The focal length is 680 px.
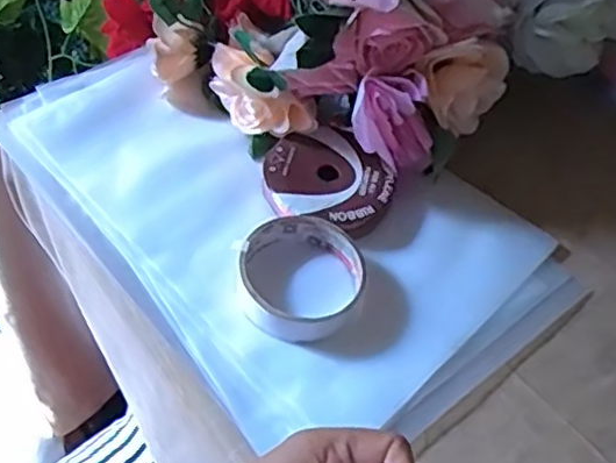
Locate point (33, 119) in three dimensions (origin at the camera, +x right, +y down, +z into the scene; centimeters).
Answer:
(-22.2, -9.0, 52.0)

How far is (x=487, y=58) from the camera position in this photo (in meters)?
0.501

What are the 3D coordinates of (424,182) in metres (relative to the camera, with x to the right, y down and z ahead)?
(0.085, -0.039, 0.534)

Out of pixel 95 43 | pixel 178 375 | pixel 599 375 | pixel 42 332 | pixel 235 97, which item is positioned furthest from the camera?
pixel 95 43

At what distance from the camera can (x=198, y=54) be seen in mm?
562

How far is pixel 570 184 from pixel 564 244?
0.064 meters

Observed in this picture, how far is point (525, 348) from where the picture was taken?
0.468 metres

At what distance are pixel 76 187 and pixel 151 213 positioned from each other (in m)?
0.063

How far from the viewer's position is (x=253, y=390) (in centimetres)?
42.2

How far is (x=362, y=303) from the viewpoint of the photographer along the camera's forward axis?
46.7 cm

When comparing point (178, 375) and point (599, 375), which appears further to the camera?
point (599, 375)

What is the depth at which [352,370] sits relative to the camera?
441mm

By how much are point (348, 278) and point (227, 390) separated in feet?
0.382

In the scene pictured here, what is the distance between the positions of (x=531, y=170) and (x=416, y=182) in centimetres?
9.7

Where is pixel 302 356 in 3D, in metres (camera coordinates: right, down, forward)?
(-0.006, 0.076, 0.442)

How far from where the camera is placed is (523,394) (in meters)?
0.449

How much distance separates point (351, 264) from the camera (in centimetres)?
47.9

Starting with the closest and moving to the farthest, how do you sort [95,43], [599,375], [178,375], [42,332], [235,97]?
[178,375], [599,375], [235,97], [42,332], [95,43]

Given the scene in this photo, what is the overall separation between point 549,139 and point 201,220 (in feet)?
0.973

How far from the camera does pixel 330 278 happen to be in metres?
0.480

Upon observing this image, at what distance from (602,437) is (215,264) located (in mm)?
249

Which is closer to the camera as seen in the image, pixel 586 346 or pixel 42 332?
pixel 586 346

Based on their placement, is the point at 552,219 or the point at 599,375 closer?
the point at 599,375
